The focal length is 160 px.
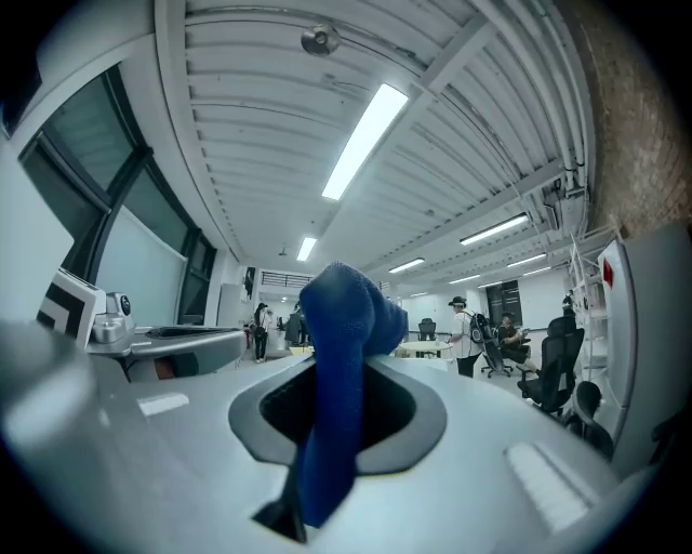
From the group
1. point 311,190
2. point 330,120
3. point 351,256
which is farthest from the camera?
point 351,256

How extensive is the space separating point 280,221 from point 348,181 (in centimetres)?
167.1

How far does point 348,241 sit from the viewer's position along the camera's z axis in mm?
3409

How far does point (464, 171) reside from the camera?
4.858 ft

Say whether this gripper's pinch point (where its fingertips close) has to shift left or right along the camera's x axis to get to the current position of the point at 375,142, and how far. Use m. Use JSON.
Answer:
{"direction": "right", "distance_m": 0.240}

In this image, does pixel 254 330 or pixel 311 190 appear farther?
pixel 254 330

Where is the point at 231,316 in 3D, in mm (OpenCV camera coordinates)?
(-2191, 896, 2755)

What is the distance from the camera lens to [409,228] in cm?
283.8

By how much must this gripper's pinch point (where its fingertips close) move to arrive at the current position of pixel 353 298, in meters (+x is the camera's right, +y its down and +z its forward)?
(0.012, -0.038, -0.016)

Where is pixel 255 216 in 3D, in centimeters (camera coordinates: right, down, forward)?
(-147.5, -90.2, 245.5)

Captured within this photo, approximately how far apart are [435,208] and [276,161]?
2270mm

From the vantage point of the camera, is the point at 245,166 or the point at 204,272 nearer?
the point at 245,166

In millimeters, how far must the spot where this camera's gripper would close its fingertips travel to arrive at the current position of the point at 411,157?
1954

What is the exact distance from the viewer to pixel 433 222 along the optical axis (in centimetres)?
258.3

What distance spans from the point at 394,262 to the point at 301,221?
8.367 feet

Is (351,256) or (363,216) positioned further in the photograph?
(351,256)

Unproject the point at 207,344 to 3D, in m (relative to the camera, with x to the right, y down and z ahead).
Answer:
(-0.111, 0.060, 0.102)

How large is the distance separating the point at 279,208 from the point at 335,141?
136.8 cm

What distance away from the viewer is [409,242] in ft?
11.137

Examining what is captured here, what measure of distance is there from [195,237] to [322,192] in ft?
7.519

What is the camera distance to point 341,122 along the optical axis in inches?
43.82

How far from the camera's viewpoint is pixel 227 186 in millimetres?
1739

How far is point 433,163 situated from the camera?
4.823 ft

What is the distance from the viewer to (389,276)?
15.726 ft

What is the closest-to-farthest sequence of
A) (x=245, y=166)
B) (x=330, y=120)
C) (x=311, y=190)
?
1. (x=330, y=120)
2. (x=245, y=166)
3. (x=311, y=190)

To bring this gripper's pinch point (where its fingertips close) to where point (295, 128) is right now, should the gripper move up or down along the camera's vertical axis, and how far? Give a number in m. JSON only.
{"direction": "up", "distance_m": 1.326}

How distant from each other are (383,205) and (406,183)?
19.47 inches
